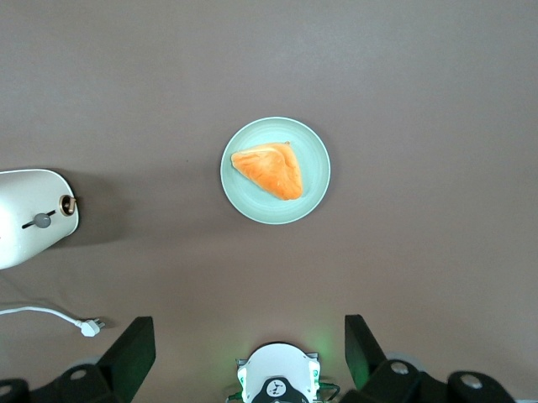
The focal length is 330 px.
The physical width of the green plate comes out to 7.9 inches.
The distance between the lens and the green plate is 24.4 inches.
